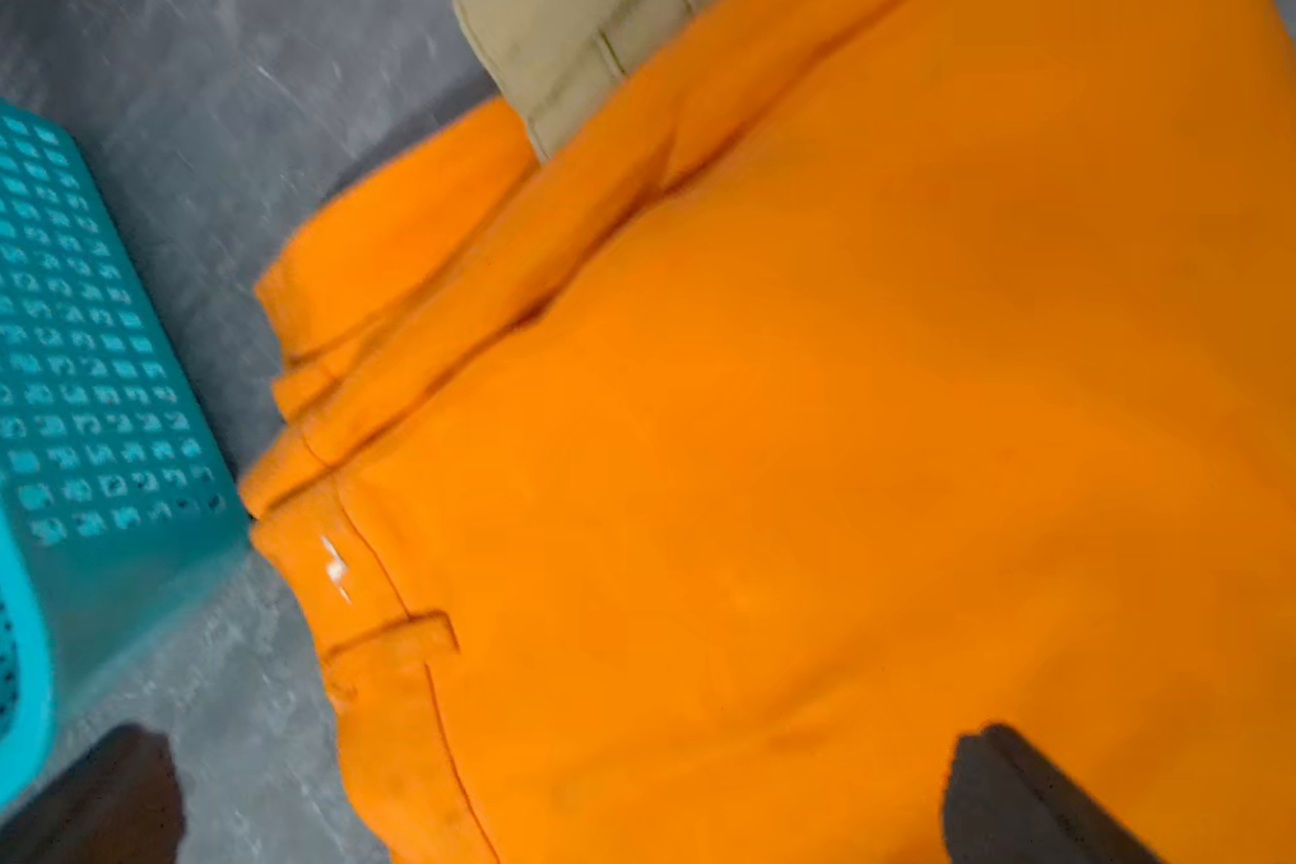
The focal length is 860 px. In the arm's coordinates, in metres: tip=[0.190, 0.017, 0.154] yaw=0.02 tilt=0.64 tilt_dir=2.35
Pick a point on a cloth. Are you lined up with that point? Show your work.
Cloth: pixel (948, 386)
Going straight down, the gripper lands at: (793, 542)
Gap right in the picture ≈ 0.032 m
Gap up in the picture ≈ 0.035 m
Picture right, in the arm's axes = (cos(yaw), sin(yaw)) = (cos(0.02), sin(0.02)) = (1.000, 0.020)
Picture up, in the arm's axes = (-sin(yaw), cos(yaw)) = (-0.020, 1.000)
Move = gap right × picture right + gap up × picture up = 0.032 × (1.000, 0.020) + 0.035 × (-0.020, 1.000) = (0.031, 0.036) m
Target = tip + move = (0.190, 0.017) + (0.031, 0.036) = (0.221, 0.053) m
Length of the move = √(0.031² + 0.036²) = 0.048 m
Lined up (within 0.02 m)? 0.048 ≥ 0.02, so no
